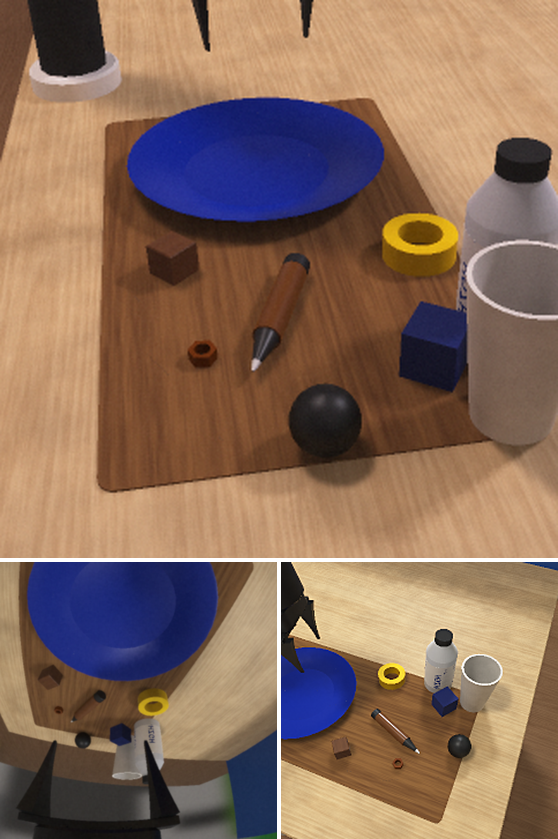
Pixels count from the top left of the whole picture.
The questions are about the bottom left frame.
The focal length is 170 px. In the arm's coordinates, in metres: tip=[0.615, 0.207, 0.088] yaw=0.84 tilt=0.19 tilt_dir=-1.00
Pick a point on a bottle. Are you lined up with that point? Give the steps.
Bottle: at (154, 739)
Where the gripper would land: (108, 648)
Gap right in the picture ≈ 0.088 m
Gap up in the picture ≈ -0.170 m
Picture right, in the arm's axes = (cos(yaw), sin(yaw)) = (cos(0.84), sin(0.84)) = (0.667, 0.745)
Picture up, in the arm's axes = (-sin(yaw), cos(yaw)) = (-0.745, 0.667)
Move = gap right · picture right + gap up · picture up = 0.088 · (0.667, 0.745) + (-0.170) · (-0.745, 0.667) = (0.185, -0.048) m
Target = tip + move = (0.615, 0.207) + (0.185, -0.048) = (0.800, 0.159) m
Length of the move = √(0.185² + (-0.048)²) = 0.191 m
Lined up (within 0.02 m)? 0.191 ≥ 0.02, so no
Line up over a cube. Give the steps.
Cube: at (50, 677)
Where the gripper would land: (108, 648)
Gap right in the picture ≈ -0.083 m
Gap up in the picture ≈ -0.036 m
Picture right, in the arm's axes = (cos(yaw), sin(yaw)) = (cos(0.84), sin(0.84)) = (0.667, 0.745)
Picture up, in the arm's axes = (-sin(yaw), cos(yaw)) = (-0.745, 0.667)
Move = gap right · picture right + gap up · picture up = -0.083 · (0.667, 0.745) + (-0.036) · (-0.745, 0.667) = (-0.029, -0.086) m
Target = tip + move = (0.615, 0.207) + (-0.029, -0.086) = (0.586, 0.121) m
Length of the move = √((-0.029)² + (-0.086)²) = 0.091 m
Lined up to begin with (within 0.02 m)? 0.091 ≥ 0.02, so no
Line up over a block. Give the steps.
Block: at (120, 734)
Where the gripper would land: (108, 648)
Gap right in the picture ≈ 0.022 m
Gap up in the picture ≈ -0.191 m
Picture right, in the arm's axes = (cos(yaw), sin(yaw)) = (cos(0.84), sin(0.84)) = (0.667, 0.745)
Picture up, in the arm's axes = (-sin(yaw), cos(yaw)) = (-0.745, 0.667)
Move = gap right · picture right + gap up · picture up = 0.022 · (0.667, 0.745) + (-0.191) · (-0.745, 0.667) = (0.157, -0.111) m
Target = tip + move = (0.615, 0.207) + (0.157, -0.111) = (0.772, 0.096) m
Length of the move = √(0.157² + (-0.111)²) = 0.192 m
Lined up to begin with (within 0.02 m)? 0.192 ≥ 0.02, so no
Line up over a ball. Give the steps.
Ball: at (82, 740)
Where the gripper would land: (108, 648)
Gap right in the picture ≈ -0.062 m
Gap up in the picture ≈ -0.225 m
Picture right, in the arm's axes = (cos(yaw), sin(yaw)) = (cos(0.84), sin(0.84)) = (0.667, 0.745)
Picture up, in the arm's axes = (-sin(yaw), cos(yaw)) = (-0.745, 0.667)
Move = gap right · picture right + gap up · picture up = -0.062 · (0.667, 0.745) + (-0.225) · (-0.745, 0.667) = (0.126, -0.196) m
Target = tip + move = (0.615, 0.207) + (0.126, -0.196) = (0.741, 0.011) m
Length of the move = √(0.126² + (-0.196)²) = 0.233 m
Lined up to begin with (within 0.02 m)? 0.233 ≥ 0.02, so no
